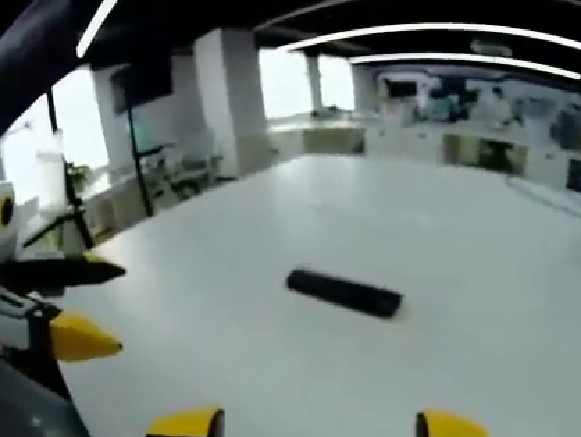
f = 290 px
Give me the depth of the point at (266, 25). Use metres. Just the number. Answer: 3.7
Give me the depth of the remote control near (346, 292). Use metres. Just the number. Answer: 0.3
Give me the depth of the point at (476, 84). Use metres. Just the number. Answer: 3.7
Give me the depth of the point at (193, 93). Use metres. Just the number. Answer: 3.6
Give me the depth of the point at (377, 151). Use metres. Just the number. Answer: 2.7
